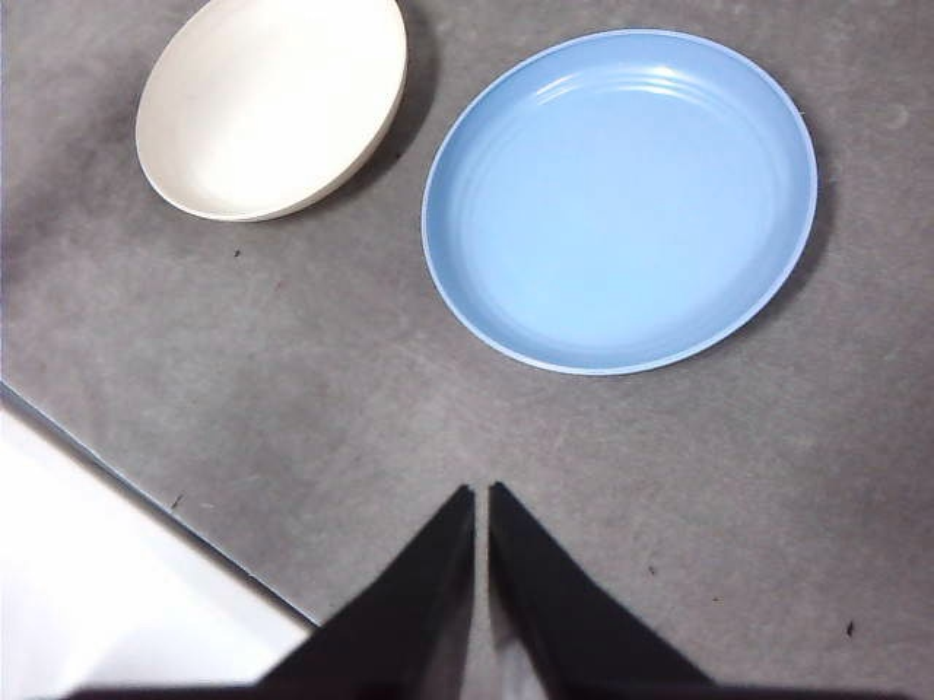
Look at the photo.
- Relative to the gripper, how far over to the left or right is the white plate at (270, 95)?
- left by 144 millimetres
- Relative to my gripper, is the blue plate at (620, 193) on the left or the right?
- right
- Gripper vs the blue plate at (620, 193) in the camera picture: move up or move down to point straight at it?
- up
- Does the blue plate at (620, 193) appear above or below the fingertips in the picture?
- above
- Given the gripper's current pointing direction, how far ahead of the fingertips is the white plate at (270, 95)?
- approximately 385 millimetres
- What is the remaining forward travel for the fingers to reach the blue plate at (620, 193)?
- approximately 261 millimetres
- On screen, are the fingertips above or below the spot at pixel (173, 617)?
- above
